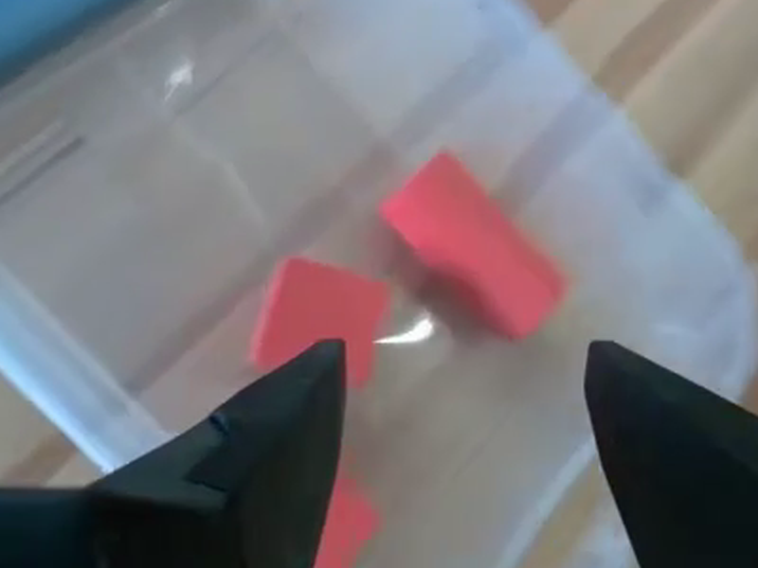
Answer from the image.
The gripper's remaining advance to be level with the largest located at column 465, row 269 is 8.6 cm.
